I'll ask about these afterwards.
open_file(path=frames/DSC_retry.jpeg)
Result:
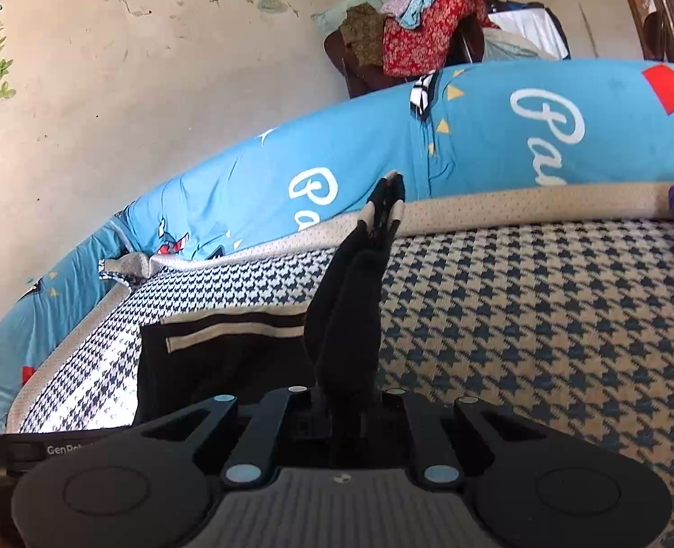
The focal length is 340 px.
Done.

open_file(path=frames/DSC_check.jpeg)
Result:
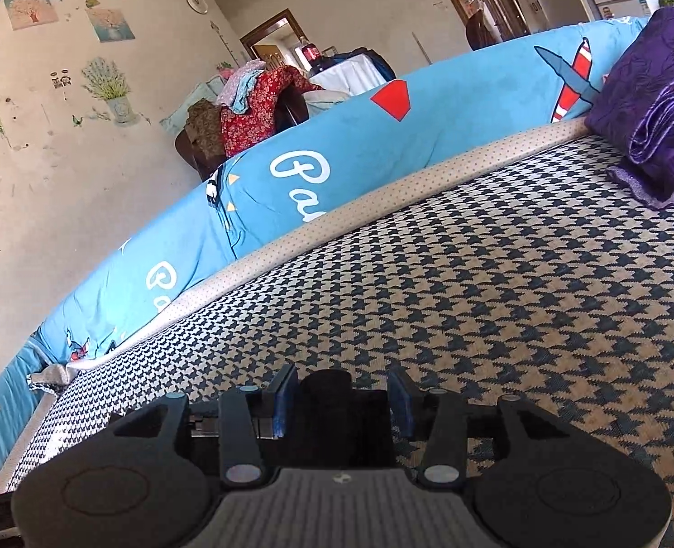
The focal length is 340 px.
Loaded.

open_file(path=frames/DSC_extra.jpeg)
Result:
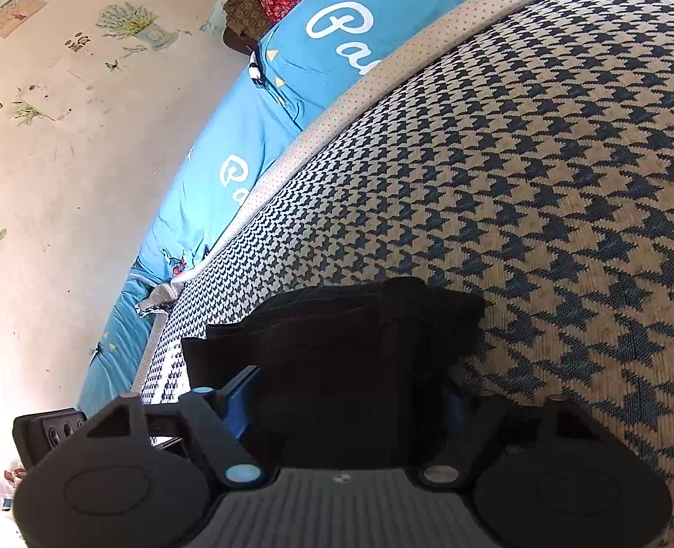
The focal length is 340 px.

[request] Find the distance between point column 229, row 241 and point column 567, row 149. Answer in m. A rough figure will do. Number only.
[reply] 0.63
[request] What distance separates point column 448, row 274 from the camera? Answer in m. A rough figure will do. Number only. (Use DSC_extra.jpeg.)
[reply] 0.18
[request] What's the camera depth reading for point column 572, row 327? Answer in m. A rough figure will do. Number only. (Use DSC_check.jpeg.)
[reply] 0.18
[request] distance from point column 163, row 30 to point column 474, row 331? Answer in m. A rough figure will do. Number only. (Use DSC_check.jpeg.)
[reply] 2.55
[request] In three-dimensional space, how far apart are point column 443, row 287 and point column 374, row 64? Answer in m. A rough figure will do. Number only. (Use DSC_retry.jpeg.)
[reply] 1.20
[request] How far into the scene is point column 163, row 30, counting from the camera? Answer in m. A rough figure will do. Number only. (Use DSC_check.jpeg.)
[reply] 1.62
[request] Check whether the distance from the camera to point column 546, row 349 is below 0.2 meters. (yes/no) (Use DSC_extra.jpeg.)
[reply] yes
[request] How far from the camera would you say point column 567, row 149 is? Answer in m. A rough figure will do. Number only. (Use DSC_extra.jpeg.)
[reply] 0.14
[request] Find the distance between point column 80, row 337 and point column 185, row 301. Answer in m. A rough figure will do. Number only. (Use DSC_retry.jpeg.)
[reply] 0.32
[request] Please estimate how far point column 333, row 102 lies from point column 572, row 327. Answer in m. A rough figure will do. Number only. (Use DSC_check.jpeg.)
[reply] 1.21
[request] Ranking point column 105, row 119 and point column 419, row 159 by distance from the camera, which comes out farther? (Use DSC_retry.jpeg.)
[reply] point column 105, row 119
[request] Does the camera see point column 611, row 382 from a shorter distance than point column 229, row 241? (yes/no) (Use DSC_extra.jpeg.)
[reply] yes
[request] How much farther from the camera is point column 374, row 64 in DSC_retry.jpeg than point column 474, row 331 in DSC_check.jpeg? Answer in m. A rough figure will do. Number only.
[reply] 0.92
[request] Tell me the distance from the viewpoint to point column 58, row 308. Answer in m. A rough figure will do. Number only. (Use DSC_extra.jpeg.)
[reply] 0.80
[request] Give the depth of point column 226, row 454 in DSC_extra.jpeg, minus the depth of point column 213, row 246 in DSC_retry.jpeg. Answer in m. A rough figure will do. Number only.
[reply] -0.51
